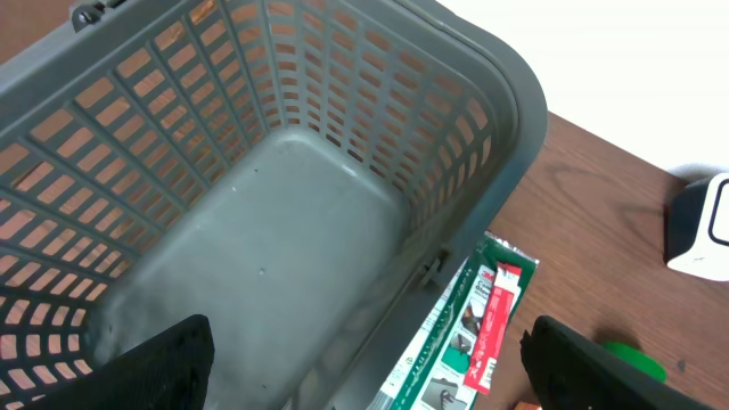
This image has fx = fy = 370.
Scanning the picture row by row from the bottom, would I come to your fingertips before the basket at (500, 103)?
Yes
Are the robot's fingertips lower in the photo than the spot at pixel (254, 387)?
No
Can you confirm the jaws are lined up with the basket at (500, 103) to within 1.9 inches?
No
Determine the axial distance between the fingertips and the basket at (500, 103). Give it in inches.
7.8
